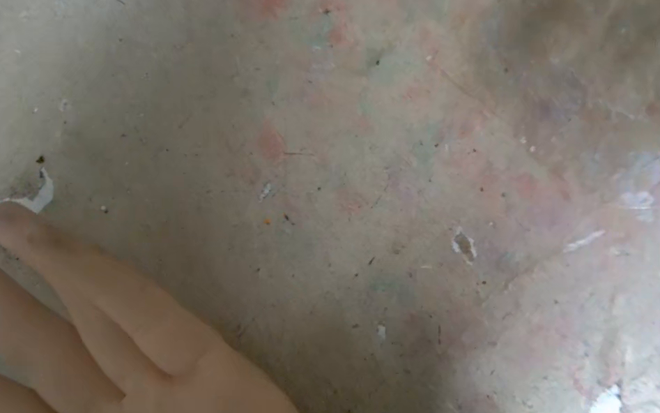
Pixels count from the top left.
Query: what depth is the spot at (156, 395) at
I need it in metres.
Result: The spot at (156, 395) lies at roughly 0.142 m from the camera.
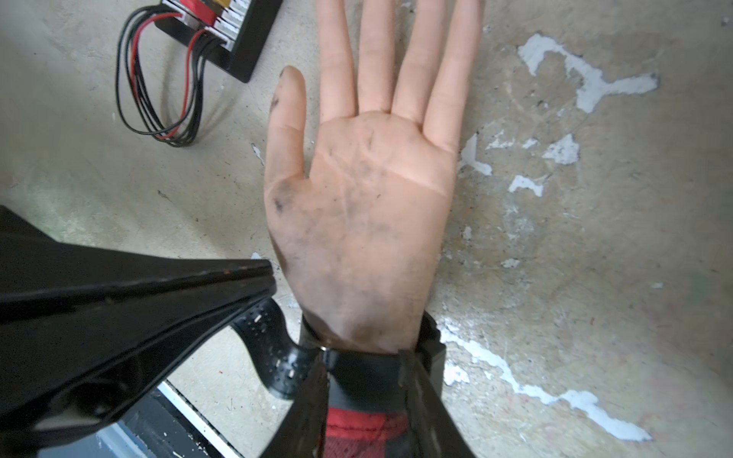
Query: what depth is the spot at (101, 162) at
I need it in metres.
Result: The spot at (101, 162) lies at roughly 0.212 m from the camera.
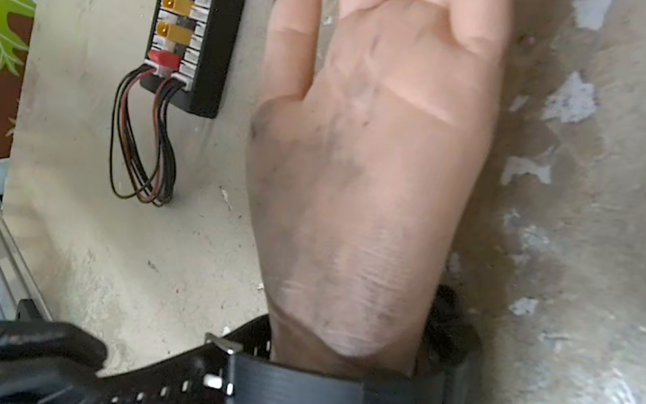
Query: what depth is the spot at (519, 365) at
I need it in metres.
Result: The spot at (519, 365) lies at roughly 0.168 m from the camera.
